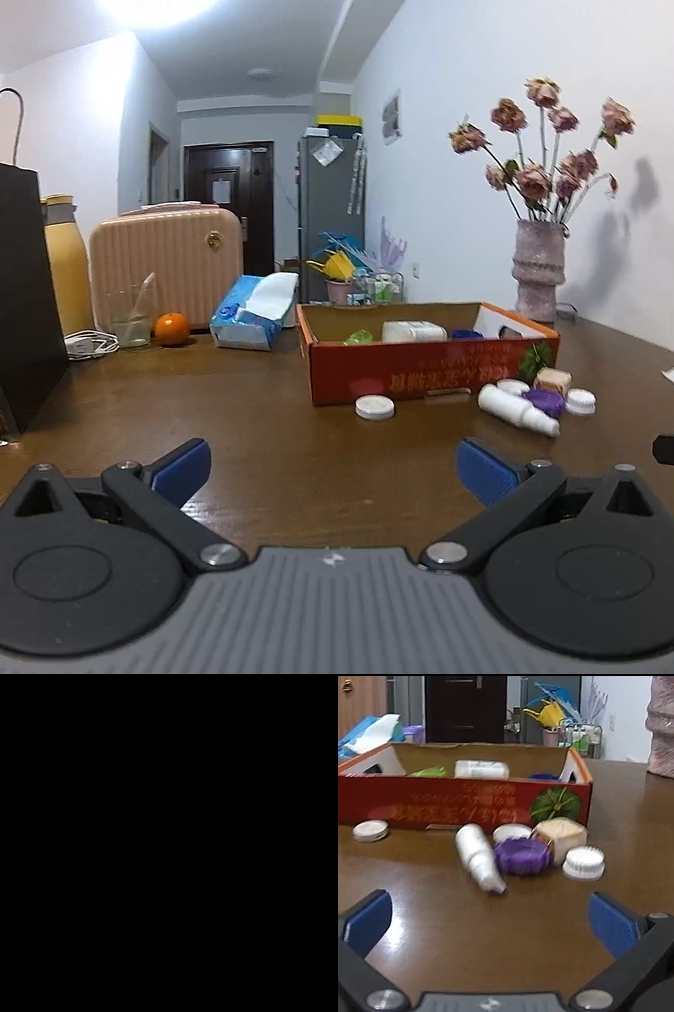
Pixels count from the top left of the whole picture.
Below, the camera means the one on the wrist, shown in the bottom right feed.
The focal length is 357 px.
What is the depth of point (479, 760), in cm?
62.2
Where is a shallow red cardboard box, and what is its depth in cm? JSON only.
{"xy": [443, 809], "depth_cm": 42.1}
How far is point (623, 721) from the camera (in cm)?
180.3
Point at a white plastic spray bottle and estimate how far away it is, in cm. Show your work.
Location: (479, 856)
Endpoints: (464, 867), (494, 854)
Size in pixels = √((494 - 464)² + (867 - 854)²) = 33 px
Real size ≈ 3.0 cm
Depth = focal length · real size / size in pixels = 357 · 3.0 / 33 = 32.5 cm
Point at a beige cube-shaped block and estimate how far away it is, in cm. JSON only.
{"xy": [561, 833], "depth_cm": 35.9}
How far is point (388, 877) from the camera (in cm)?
33.1
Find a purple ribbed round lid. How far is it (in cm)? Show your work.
Location: (522, 855)
Endpoints: (495, 858), (552, 854)
Size in pixels = √((552 - 495)² + (858 - 854)²) = 57 px
Real size ≈ 5.6 cm
Depth = focal length · real size / size in pixels = 357 · 5.6 / 57 = 35.1 cm
